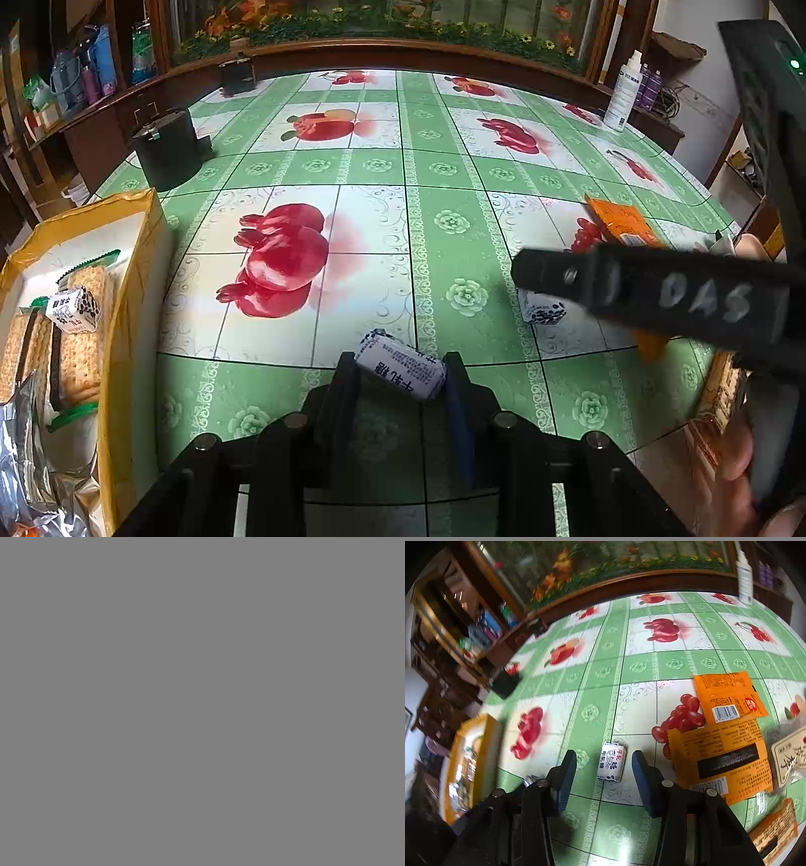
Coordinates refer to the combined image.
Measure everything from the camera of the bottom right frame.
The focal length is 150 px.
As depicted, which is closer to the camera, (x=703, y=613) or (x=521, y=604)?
(x=703, y=613)

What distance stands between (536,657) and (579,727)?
0.912ft

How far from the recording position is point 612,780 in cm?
12.9

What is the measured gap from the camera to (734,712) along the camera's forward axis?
0.362ft

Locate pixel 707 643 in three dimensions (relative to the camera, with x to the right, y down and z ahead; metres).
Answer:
(0.159, -0.108, 0.177)

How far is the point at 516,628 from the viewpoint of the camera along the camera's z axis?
3.497 ft

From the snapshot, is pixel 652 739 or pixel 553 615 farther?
pixel 553 615

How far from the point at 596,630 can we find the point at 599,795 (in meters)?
0.314

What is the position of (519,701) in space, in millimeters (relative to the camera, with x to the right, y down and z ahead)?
(-166, -24, 272)

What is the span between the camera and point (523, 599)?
0.935m

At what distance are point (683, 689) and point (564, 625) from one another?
0.419 m

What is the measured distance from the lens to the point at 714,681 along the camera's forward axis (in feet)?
0.443

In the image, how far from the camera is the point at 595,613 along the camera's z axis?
1.231 feet

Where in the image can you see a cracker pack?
(773, 836)

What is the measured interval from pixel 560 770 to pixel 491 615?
166.1 centimetres

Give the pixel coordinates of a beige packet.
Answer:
(791, 756)

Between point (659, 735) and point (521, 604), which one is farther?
point (521, 604)

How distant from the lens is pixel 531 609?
100.7 cm

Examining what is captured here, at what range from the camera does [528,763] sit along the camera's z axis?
184mm
